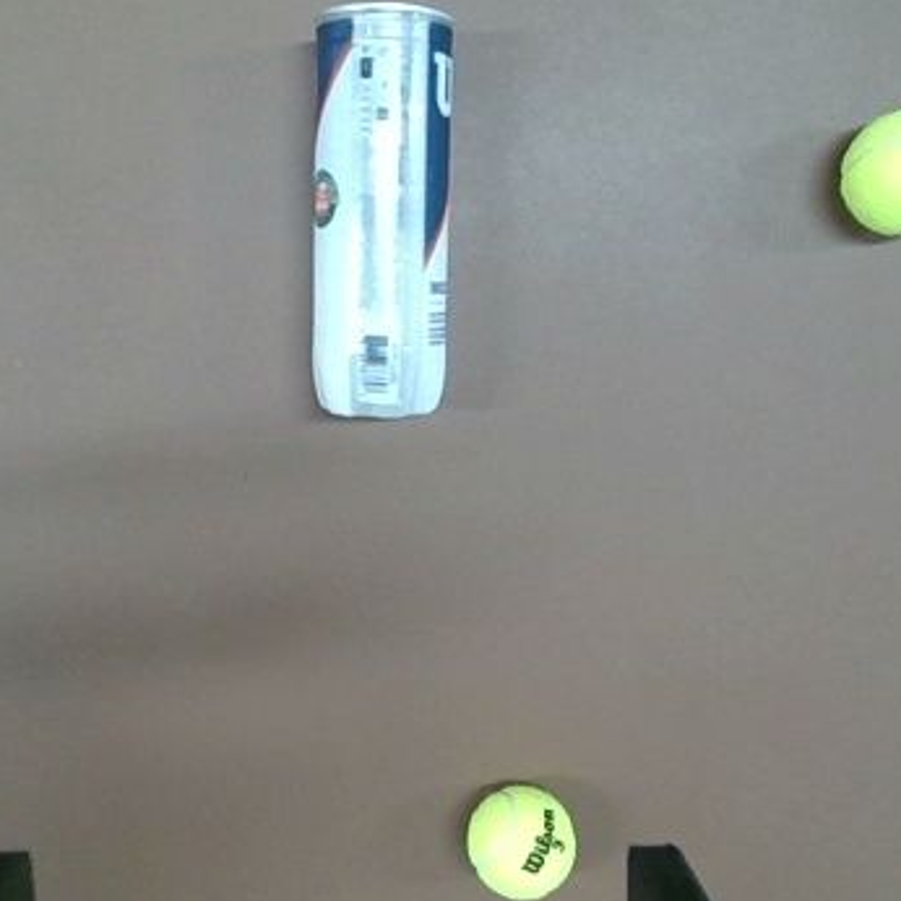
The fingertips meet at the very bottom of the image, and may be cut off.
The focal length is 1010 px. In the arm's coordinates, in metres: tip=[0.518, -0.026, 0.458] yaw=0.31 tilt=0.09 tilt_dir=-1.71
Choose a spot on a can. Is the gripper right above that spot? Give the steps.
Can: at (384, 50)
Spot straight below the gripper: (403, 445)
Gap right in the picture ≈ -0.005 m
Gap up in the picture ≈ 0.212 m
Picture right, in the arm's axes = (cos(yaw), sin(yaw)) = (cos(0.31), sin(0.31)) = (0.952, 0.305)
Picture up, in the arm's axes = (-sin(yaw), cos(yaw)) = (-0.305, 0.952)
Move = gap right × picture right + gap up × picture up = -0.005 × (0.952, 0.305) + 0.212 × (-0.305, 0.952) = (-0.069, 0.200) m
New position = tip + move = (0.518, -0.026) + (-0.069, 0.200) = (0.449, 0.174) m
Length of the move = √((-0.069)² + 0.200²) = 0.212 m
Lined up (within 0.02 m)? 0.212 ≥ 0.02, so no
